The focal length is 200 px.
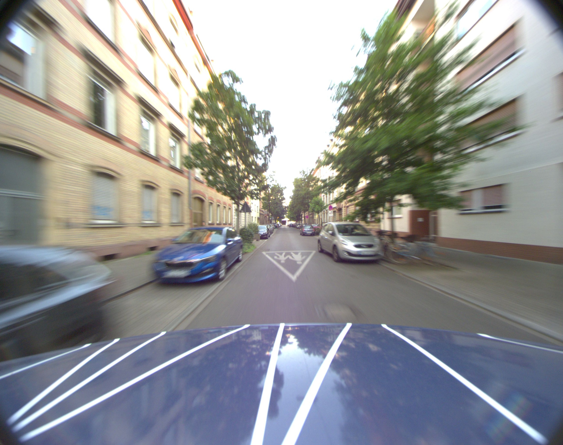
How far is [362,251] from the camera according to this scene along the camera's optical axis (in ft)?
23.4

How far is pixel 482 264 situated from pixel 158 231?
13986 millimetres

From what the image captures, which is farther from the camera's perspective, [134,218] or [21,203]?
[134,218]

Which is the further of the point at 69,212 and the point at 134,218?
the point at 134,218

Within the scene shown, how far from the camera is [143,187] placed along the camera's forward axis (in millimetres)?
9355

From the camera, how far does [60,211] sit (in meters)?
5.80

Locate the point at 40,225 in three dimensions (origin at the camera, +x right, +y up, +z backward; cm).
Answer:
(-667, -2, -544)

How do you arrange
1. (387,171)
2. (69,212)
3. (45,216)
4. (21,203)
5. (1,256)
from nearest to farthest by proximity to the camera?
(1,256) < (21,203) < (45,216) < (69,212) < (387,171)

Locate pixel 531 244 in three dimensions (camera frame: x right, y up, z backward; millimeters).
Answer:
(8404, -661, -6685)

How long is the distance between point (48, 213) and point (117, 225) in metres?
2.27

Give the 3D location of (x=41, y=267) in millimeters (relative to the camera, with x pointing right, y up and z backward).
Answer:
(-2119, -378, -1738)

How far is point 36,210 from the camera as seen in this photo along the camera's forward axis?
539cm

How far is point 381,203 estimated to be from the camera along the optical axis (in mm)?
9356

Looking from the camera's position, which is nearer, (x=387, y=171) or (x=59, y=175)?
(x=59, y=175)

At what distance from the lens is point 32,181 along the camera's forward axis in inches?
210

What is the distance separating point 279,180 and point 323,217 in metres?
13.1

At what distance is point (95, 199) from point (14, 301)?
7511mm

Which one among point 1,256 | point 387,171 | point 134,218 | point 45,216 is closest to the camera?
point 1,256

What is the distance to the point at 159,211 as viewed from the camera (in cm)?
1041

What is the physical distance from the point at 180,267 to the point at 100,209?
17.6ft

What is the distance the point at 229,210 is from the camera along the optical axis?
24362 mm

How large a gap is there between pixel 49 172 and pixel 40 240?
1889 mm

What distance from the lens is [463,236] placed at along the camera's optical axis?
925 cm
